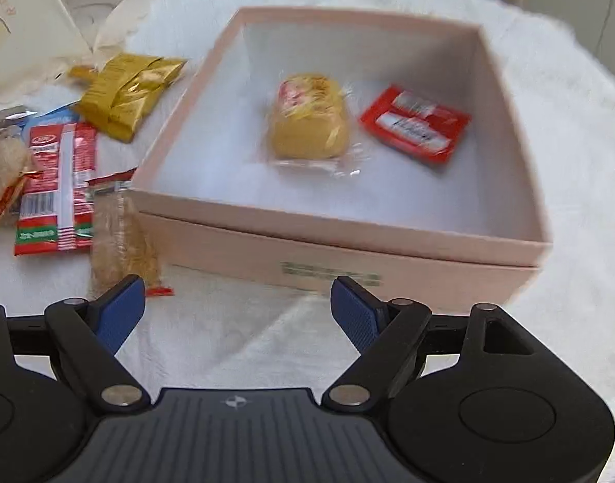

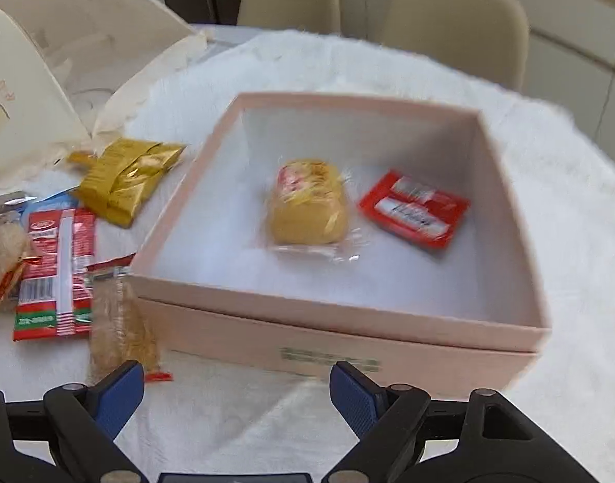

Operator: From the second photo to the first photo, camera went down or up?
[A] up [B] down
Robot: B
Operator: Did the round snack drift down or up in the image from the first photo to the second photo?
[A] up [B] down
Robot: B
